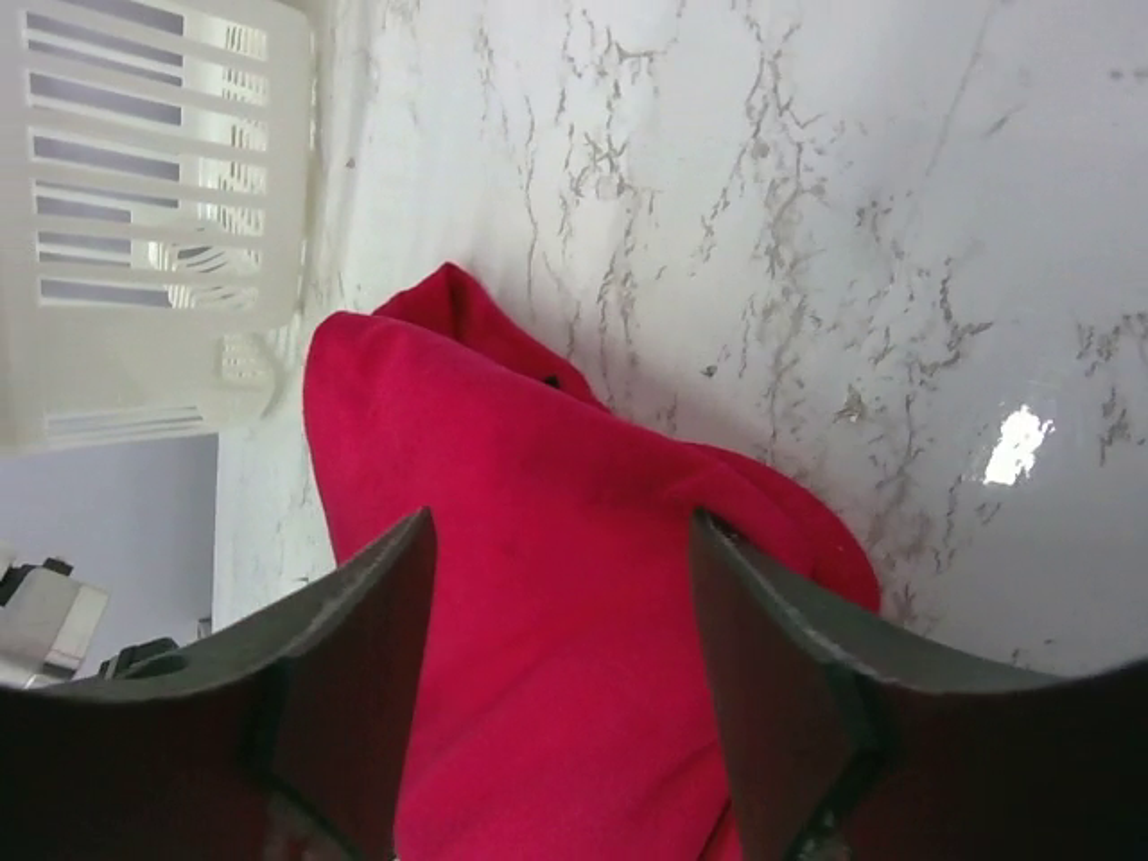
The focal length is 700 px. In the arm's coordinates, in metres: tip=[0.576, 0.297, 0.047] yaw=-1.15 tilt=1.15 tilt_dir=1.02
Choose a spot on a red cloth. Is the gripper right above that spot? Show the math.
Red cloth: pixel (564, 743)
Where the gripper would land: (609, 524)
Error right in the picture ≈ -0.019 m
Error up in the picture ≈ -0.056 m
Picture right, in the arm's axes = (cos(yaw), sin(yaw)) = (cos(-1.15), sin(-1.15)) = (0.408, -0.913)
Picture up, in the arm's axes = (-sin(yaw), cos(yaw)) = (0.913, 0.408)
Move = error right · picture right + error up · picture up = -0.019 · (0.408, -0.913) + (-0.056) · (0.913, 0.408) = (-0.059, -0.006) m
New position = tip + move = (0.576, 0.297) + (-0.059, -0.006) = (0.517, 0.291) m
Length of the move = √((-0.059)² + (-0.006)²) = 0.059 m
Lined up (within 0.02 m)? 0.059 ≥ 0.02, so no
